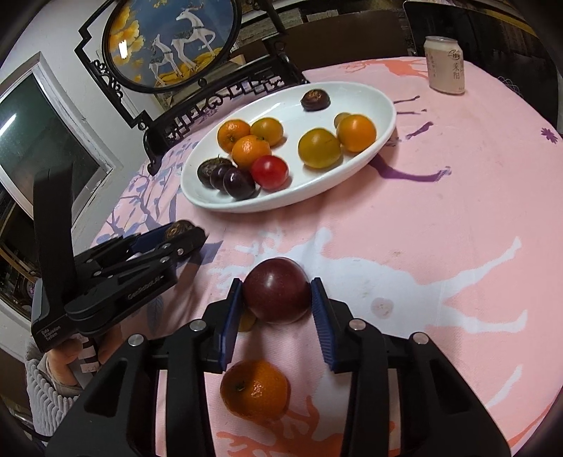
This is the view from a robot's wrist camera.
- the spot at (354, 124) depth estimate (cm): 15.8
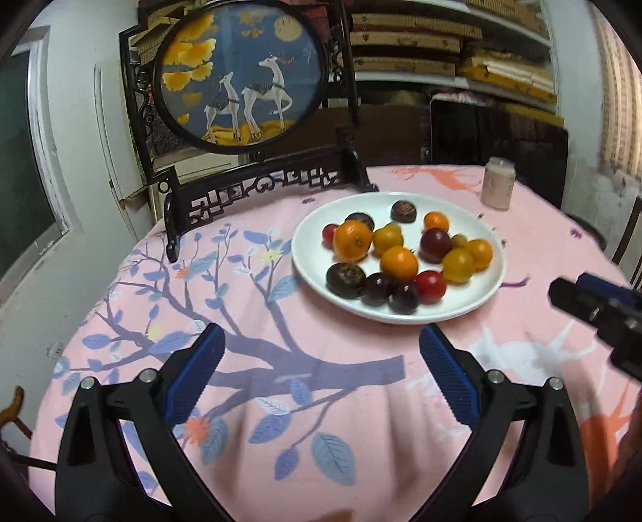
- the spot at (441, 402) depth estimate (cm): 14.8
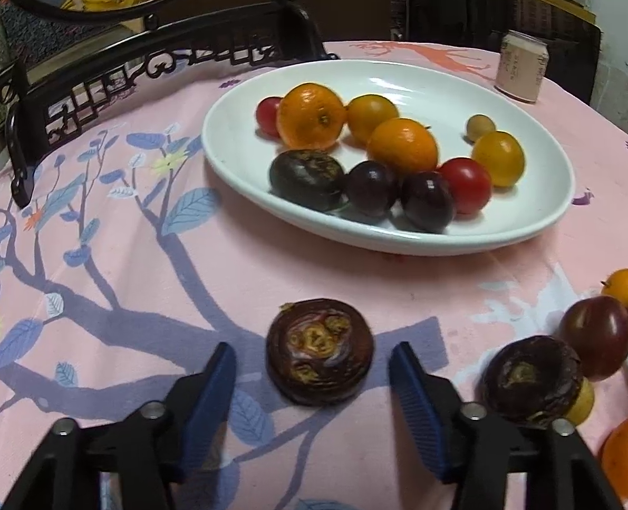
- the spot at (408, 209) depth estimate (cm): 14.4
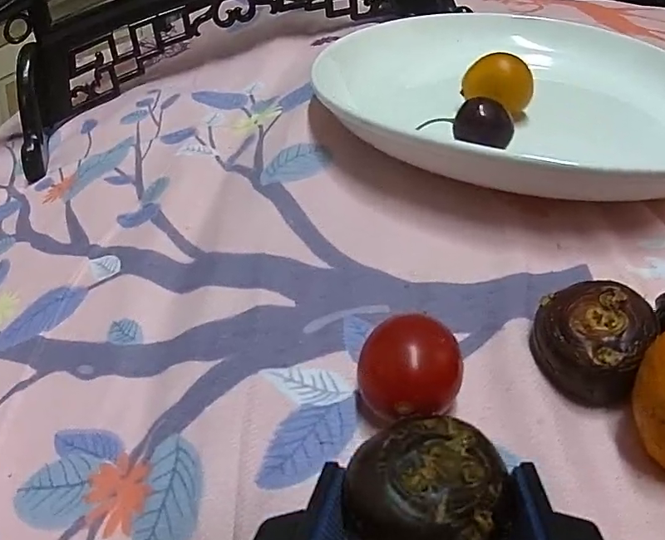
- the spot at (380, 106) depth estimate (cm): 28.3
